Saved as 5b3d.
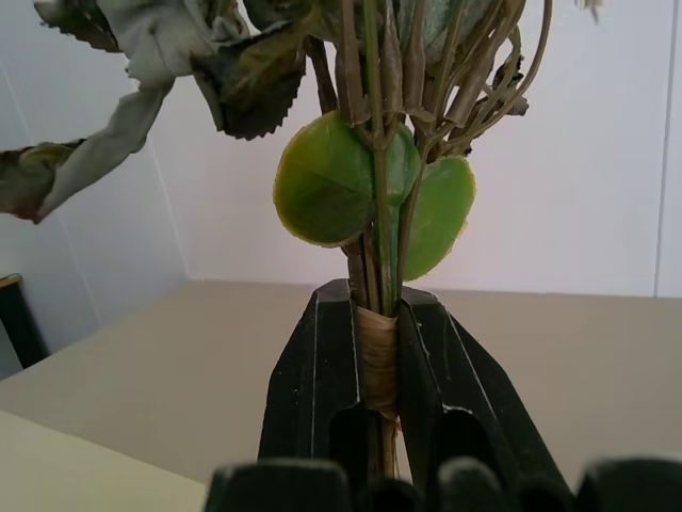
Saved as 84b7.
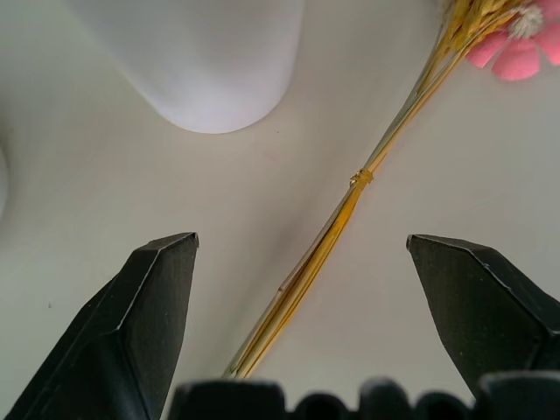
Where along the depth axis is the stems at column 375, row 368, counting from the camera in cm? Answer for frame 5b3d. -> 8 centimetres from the camera.
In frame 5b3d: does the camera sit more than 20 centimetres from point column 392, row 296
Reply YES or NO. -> NO.
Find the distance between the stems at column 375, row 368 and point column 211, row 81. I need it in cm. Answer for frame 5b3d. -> roughly 7 centimetres
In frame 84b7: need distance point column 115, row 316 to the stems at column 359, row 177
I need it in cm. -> About 12 centimetres.
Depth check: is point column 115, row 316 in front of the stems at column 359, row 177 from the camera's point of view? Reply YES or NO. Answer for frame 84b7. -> YES.
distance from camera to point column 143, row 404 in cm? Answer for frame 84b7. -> Around 6 centimetres.
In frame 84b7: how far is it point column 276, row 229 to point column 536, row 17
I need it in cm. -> About 16 centimetres apart.
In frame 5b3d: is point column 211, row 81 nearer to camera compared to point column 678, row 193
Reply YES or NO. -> YES.
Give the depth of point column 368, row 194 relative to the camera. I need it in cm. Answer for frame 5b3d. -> Depth: 8 centimetres.
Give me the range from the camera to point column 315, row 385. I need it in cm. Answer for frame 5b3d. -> It's 6 centimetres away.
